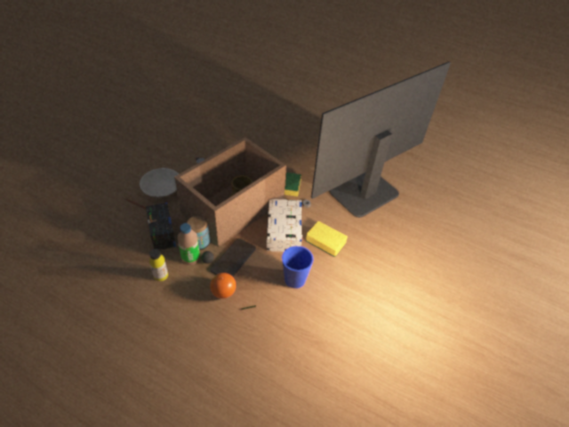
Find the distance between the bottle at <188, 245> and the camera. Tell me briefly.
I'd estimate 4.3 feet.
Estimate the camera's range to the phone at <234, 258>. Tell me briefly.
About 4.6 feet.
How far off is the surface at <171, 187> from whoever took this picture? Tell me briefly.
5.3 feet from the camera.
